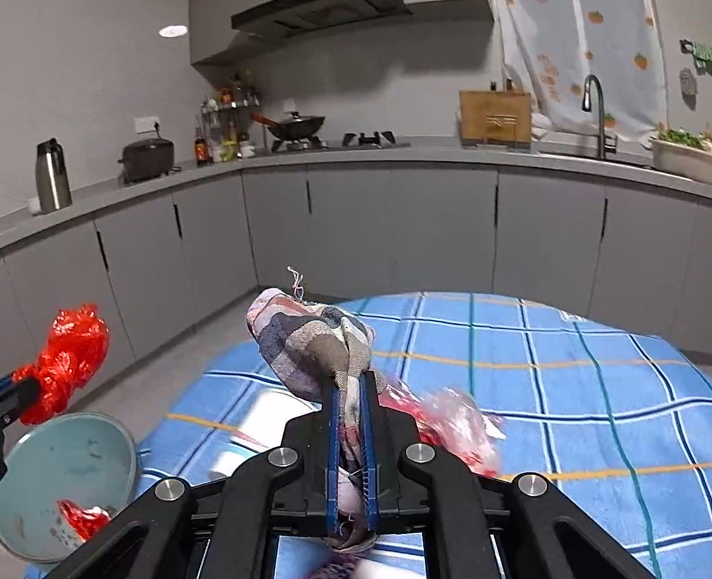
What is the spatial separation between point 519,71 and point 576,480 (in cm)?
186.5

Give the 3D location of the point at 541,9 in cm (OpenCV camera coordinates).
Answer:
(99.8, -148.1, 132.4)

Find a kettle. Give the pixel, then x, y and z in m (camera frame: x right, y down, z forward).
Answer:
(52, 183), at (-1.051, -0.375, 0.907)

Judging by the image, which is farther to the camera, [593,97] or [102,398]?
[593,97]

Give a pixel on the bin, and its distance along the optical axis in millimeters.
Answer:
[64,473], 328 millimeters

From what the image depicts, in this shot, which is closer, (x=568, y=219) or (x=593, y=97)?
(x=568, y=219)

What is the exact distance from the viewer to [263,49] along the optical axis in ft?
6.14

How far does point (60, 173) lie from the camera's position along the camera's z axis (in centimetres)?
92.5

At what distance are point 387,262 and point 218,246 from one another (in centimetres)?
82.7

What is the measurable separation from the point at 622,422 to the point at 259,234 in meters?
1.82

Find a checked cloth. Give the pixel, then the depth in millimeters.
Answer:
[312,349], 128 millimeters

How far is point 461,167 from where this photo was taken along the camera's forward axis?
129.9 centimetres

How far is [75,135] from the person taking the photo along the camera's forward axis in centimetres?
133.2

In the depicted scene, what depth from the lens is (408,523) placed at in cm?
6.6

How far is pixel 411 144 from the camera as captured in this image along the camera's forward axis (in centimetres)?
176.1

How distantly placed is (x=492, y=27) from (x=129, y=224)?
194.0cm

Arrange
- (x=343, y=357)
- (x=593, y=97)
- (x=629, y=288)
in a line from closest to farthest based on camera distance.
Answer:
(x=343, y=357) → (x=629, y=288) → (x=593, y=97)

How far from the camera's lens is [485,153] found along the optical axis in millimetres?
1225

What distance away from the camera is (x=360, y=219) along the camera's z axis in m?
1.58

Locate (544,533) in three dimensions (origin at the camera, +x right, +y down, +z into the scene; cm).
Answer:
(3.6, 4.6, 5.1)
